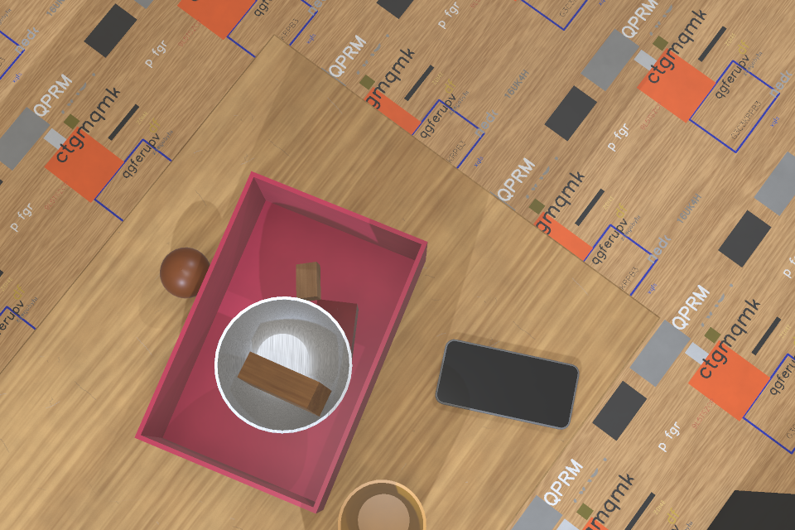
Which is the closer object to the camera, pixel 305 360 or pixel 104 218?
pixel 305 360

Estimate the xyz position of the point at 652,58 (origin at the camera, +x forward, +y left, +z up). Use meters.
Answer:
(2.307, -0.469, 0.380)

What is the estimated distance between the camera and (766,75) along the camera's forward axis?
7.548ft

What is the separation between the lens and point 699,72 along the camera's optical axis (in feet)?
7.554

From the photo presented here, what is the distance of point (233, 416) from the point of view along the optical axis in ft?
4.567

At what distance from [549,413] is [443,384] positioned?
0.121 m

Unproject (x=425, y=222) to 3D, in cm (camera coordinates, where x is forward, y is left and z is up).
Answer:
(143.0, -3.2, 4.9)

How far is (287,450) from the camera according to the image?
1.386 m

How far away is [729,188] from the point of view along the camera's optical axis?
2267 millimetres

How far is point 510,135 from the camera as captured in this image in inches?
89.96

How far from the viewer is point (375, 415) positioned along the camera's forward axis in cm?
139.5

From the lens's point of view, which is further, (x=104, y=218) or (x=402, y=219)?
(x=104, y=218)

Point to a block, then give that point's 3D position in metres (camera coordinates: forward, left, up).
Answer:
(284, 383), at (1.284, 0.116, -0.122)

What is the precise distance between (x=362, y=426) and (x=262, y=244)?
0.235m

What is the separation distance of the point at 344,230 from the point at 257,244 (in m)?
0.101

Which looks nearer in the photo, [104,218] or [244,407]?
[244,407]

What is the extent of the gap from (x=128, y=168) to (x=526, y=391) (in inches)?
44.68

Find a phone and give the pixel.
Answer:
(507,384)

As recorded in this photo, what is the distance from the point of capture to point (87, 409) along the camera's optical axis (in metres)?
1.397
